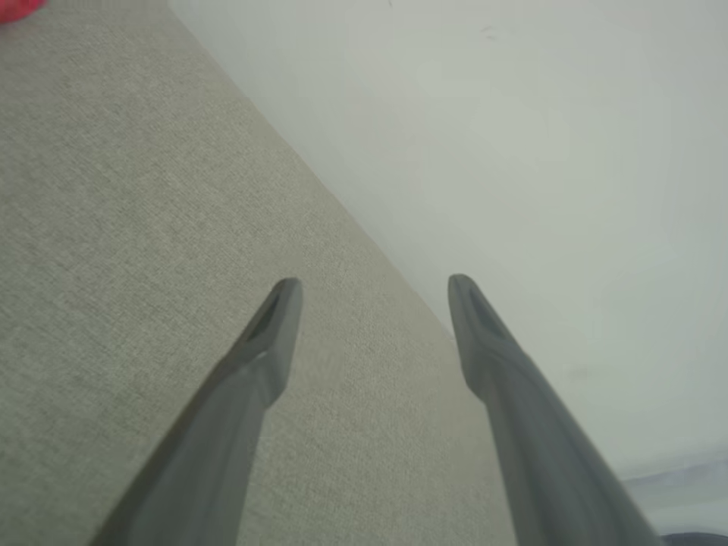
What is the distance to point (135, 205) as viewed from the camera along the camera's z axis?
21.4cm

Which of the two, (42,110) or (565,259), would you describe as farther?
(565,259)

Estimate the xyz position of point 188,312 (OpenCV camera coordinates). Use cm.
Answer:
(-9.6, 2.1, 21.1)

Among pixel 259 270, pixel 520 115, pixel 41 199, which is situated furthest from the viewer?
pixel 520 115

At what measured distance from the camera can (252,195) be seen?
30.2cm

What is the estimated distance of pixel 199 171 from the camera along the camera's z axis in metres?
0.267

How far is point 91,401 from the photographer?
161 millimetres

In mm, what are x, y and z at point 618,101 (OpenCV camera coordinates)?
(374, -252, 499)

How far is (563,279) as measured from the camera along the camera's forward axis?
2.247ft

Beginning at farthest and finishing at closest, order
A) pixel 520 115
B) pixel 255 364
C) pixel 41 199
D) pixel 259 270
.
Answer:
pixel 520 115
pixel 259 270
pixel 41 199
pixel 255 364

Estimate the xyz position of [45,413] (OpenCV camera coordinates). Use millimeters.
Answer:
(-123, 55, 148)

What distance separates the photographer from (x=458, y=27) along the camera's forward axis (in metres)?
0.479

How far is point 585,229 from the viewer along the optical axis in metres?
0.620

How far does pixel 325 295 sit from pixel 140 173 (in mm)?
157

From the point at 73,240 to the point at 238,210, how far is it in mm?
113

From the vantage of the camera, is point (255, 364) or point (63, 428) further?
point (63, 428)

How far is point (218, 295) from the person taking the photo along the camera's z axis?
0.760ft

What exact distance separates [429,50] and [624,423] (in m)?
1.002

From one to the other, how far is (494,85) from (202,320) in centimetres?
50.8

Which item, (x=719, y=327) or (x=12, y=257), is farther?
(x=719, y=327)

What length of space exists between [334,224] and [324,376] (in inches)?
7.05

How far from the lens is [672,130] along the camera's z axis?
1.667ft

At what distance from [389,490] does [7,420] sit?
0.226m
